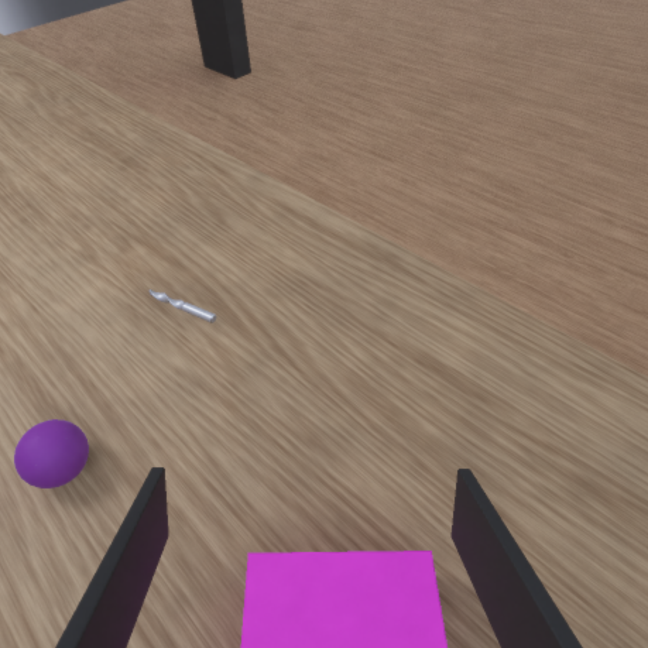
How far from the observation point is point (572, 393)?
0.327 metres

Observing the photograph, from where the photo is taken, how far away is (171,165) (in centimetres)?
53.4

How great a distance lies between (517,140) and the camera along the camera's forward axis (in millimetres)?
2191

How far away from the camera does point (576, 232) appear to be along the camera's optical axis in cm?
174.9

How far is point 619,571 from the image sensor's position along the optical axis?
0.256 metres

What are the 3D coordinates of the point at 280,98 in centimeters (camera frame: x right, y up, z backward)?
(-24.2, 125.2, -257.3)

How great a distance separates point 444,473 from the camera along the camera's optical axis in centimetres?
29.1

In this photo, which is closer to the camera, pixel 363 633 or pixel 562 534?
pixel 363 633

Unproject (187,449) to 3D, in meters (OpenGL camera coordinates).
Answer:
(-0.088, -0.080, -0.304)

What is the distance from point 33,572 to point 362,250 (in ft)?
1.075

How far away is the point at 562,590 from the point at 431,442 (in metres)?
0.097

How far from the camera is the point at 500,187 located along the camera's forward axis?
1950mm

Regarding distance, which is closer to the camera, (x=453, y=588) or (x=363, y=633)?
(x=363, y=633)

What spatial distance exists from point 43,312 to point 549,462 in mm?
393

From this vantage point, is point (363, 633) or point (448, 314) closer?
point (363, 633)

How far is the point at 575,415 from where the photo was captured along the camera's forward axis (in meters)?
0.315

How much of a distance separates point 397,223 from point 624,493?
1605 mm

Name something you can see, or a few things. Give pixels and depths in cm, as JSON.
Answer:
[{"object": "ball", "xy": [51, 453], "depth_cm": 26.5}, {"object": "box", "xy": [343, 630], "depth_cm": 20.9}]
